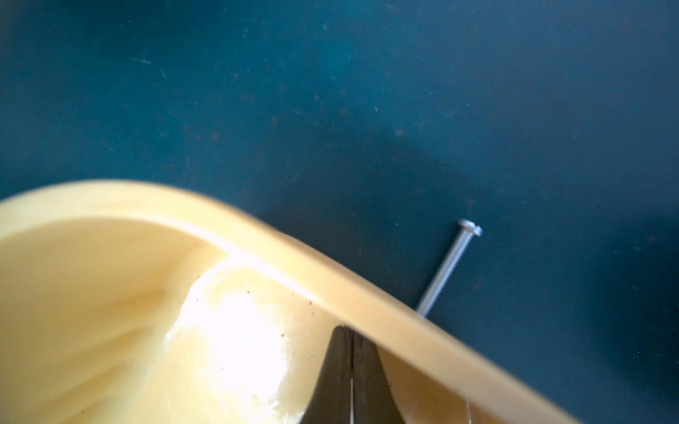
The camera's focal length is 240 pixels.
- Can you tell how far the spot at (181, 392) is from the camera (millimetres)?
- 100 mm.
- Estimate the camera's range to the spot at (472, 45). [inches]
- 4.2 in.
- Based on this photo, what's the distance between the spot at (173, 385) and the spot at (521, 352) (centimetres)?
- 14.6 cm.
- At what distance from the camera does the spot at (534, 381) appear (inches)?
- 3.9 in.
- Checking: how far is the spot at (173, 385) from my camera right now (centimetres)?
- 10.0 cm.
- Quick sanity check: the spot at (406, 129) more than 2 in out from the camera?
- Yep.
